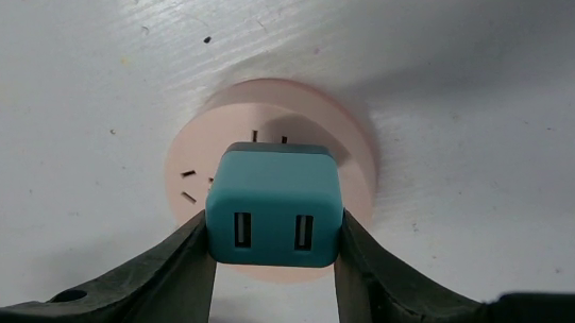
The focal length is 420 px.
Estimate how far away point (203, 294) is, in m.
0.125
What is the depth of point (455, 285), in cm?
22.9
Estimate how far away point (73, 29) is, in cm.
20.2
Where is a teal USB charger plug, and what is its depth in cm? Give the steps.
Location: (273, 201)
Edges: (206, 201), (342, 207)
Apparent size = sqrt((342 - 206)^2 + (207 - 201)^2) = 136 px
Actual size: about 3.9 cm
Distance from the camera = focal length * actual size / apparent size = 420 * 3.9 / 136 = 12.0 cm
